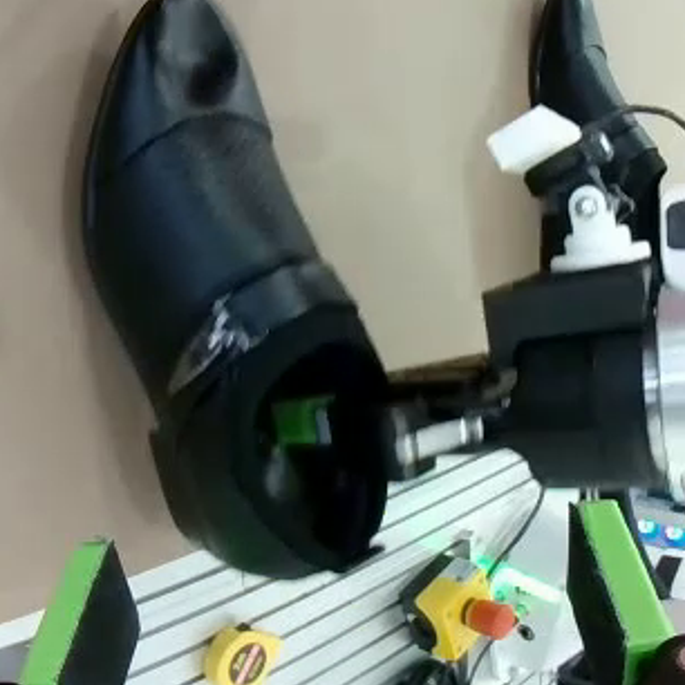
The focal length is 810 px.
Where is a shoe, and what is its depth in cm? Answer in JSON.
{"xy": [240, 327], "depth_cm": 31.7}
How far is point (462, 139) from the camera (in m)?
0.564
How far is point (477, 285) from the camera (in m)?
0.595
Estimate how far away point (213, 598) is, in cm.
62.5
